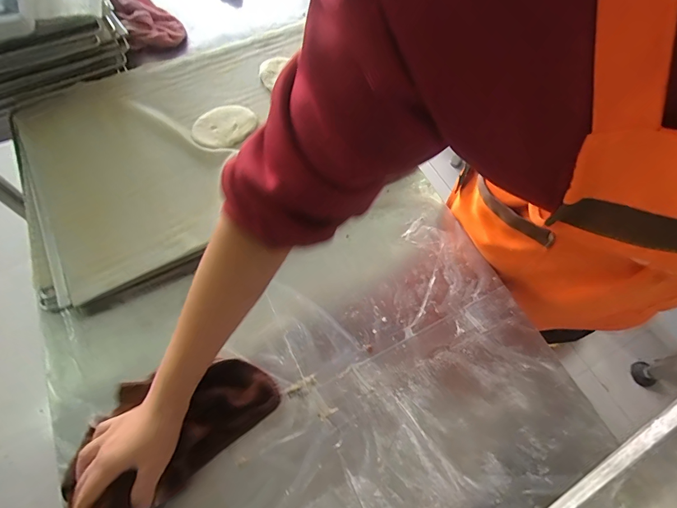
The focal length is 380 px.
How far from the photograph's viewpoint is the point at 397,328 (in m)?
0.506

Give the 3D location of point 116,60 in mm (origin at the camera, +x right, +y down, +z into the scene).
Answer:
(-384, -334, 650)

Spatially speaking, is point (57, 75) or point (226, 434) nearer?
point (226, 434)

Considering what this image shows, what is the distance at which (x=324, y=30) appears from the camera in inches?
7.60

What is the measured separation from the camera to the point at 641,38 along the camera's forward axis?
146 mm

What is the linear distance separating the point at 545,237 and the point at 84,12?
70.2 centimetres

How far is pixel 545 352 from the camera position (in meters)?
0.493

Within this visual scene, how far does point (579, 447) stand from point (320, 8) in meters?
0.520

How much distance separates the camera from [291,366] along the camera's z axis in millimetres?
481

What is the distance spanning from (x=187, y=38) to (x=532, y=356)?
0.839 m

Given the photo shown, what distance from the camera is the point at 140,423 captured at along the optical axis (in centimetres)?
35.7

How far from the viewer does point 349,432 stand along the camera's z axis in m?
0.449

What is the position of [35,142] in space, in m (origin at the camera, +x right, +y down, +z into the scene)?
(-0.440, -0.162, 0.544)

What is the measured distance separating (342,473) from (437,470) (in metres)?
0.110

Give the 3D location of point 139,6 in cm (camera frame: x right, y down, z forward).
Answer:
(-38.1, -47.3, 71.7)

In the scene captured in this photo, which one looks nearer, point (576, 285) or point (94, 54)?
point (576, 285)

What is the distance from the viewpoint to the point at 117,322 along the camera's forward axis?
505 mm

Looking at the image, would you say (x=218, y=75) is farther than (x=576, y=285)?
Yes

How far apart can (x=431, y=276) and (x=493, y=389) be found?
16.6cm

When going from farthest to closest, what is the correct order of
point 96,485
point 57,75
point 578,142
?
point 57,75 > point 96,485 > point 578,142

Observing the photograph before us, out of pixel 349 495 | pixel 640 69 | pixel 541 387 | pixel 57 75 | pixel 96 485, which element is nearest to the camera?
pixel 640 69

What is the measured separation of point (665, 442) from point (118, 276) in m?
0.578

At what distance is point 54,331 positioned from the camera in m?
0.490
